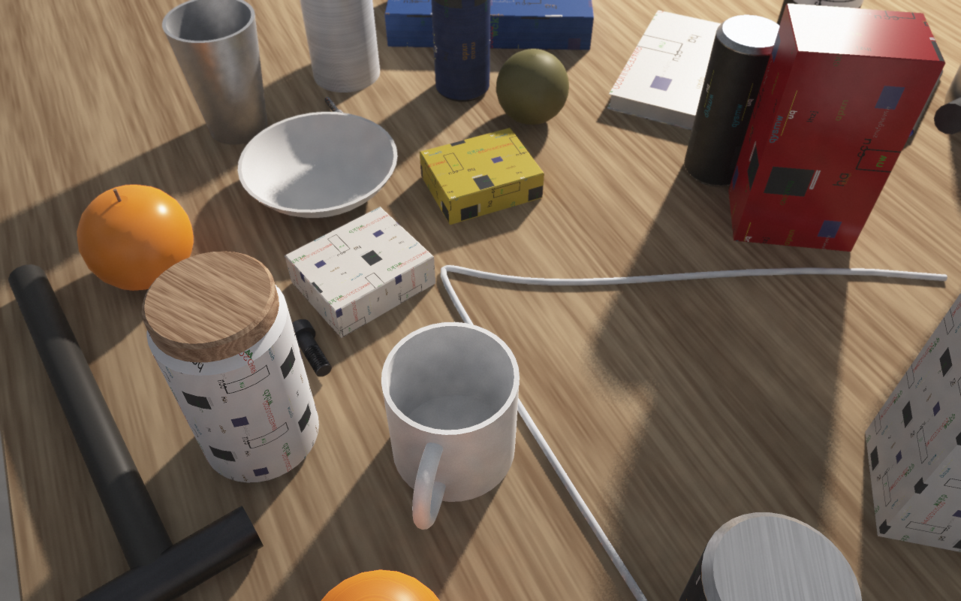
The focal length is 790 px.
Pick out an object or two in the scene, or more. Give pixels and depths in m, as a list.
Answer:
- hammer (118, 469): 0.474 m
- bowl (317, 164): 0.695 m

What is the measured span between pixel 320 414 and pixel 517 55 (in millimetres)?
368

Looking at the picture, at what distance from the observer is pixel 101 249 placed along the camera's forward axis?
55.1 cm

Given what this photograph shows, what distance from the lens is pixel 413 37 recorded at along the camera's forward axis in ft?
2.685

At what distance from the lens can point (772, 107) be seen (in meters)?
0.559

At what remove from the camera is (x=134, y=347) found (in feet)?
1.858

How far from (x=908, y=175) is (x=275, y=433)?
0.577 metres

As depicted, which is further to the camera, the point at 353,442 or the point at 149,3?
the point at 149,3

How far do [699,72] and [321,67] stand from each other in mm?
365

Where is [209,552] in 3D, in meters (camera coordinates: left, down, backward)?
(0.151, 0.140, -0.440)

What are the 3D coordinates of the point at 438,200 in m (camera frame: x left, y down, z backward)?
(0.035, -0.084, -0.660)

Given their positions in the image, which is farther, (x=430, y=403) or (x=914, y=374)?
(x=430, y=403)

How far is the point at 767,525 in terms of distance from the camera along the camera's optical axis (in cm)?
34.7

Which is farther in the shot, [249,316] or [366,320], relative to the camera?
[366,320]

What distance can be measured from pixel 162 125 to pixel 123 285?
0.229m

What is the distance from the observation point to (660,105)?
0.731 meters

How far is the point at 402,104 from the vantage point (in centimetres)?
76.2

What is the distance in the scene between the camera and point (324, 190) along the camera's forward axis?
2.206 feet
